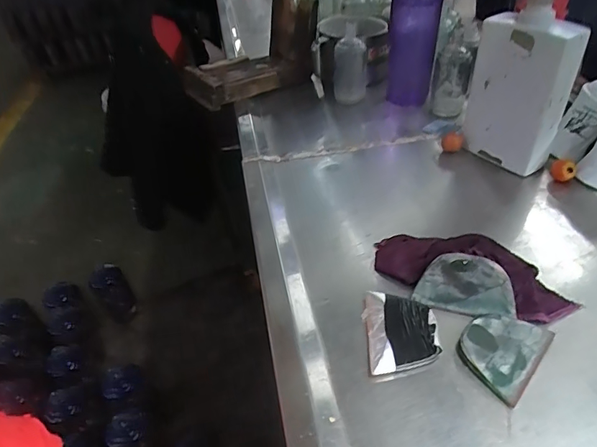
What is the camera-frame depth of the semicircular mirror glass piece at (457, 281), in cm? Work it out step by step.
Opposite edges: (411, 294), (516, 315)
Real span across the view ≈ 9.9 cm
Apparent span = √((516 - 411)² + (315 - 294)²) = 107 px
Focal length ≈ 440 px
Depth = focal length × real span / apparent span = 440 × 9.9 / 107 = 40.7 cm
